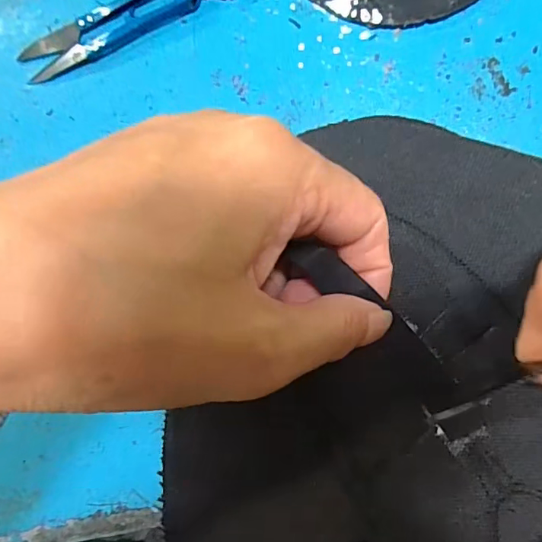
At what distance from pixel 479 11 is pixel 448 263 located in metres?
0.177

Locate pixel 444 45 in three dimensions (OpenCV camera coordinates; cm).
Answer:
(9.7, -12.0, 26.0)

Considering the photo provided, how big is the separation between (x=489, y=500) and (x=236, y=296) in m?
0.107

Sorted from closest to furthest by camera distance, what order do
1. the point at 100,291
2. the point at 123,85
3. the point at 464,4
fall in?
the point at 100,291
the point at 464,4
the point at 123,85

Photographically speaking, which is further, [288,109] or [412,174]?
[288,109]

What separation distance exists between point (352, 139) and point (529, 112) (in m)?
0.137

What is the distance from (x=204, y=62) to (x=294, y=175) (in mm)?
195

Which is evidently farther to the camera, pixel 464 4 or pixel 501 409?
pixel 464 4

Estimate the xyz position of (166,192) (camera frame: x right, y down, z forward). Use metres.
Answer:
(-0.020, -0.015, 0.100)

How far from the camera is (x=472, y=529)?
128 mm

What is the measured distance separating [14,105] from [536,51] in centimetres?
29.1

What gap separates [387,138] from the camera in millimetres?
175

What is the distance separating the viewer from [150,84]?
0.284 meters

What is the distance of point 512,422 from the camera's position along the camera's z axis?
137mm

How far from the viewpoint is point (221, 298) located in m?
0.098

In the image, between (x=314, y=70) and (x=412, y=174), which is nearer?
(x=412, y=174)

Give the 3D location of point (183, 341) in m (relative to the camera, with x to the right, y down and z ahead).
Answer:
(-0.017, 0.015, 0.093)

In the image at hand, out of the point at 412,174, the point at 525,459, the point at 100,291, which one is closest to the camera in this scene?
the point at 100,291

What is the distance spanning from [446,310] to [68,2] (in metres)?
0.274

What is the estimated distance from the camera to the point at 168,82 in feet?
0.930

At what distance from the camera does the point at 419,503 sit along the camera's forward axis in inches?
5.18

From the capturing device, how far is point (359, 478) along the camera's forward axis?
0.135 metres

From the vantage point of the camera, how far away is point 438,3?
26.0 centimetres
